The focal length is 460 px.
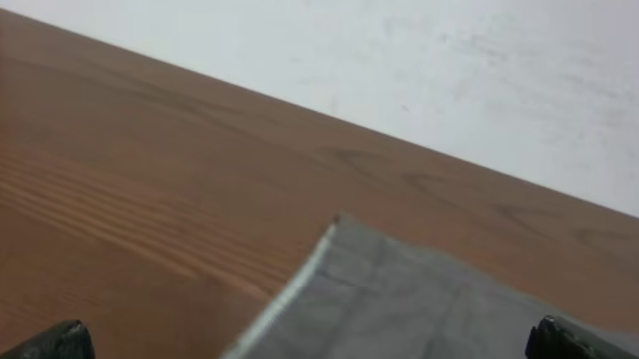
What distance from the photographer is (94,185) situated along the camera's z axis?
0.373 meters

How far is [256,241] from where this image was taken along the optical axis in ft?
1.220

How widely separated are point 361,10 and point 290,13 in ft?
0.286

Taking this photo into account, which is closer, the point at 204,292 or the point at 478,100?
the point at 204,292

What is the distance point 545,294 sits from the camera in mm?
417

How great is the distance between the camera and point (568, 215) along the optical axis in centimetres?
56.0

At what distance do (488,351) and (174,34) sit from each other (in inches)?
20.37

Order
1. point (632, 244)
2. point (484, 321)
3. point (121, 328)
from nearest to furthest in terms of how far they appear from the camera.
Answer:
1. point (121, 328)
2. point (484, 321)
3. point (632, 244)

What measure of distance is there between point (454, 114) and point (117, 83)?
1.348 ft

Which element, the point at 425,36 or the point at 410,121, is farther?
the point at 410,121

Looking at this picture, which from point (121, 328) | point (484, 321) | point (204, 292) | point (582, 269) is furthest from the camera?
point (582, 269)

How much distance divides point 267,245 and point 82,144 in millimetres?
200

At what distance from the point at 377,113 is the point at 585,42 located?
250 mm

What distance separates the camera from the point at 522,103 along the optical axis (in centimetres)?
56.8

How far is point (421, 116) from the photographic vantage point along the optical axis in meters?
0.597

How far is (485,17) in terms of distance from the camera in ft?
1.741

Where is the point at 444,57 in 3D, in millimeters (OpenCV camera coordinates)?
(150, -147, 559)

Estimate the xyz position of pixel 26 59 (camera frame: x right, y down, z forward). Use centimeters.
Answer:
(-33.9, -13.9, 52.6)

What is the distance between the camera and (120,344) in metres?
0.265

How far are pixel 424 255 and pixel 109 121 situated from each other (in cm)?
33.3

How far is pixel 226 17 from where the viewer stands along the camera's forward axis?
58.1cm

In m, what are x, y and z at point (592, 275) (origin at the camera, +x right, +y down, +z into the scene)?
(0.274, 0.097, 0.466)

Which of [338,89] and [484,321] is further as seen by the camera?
[338,89]
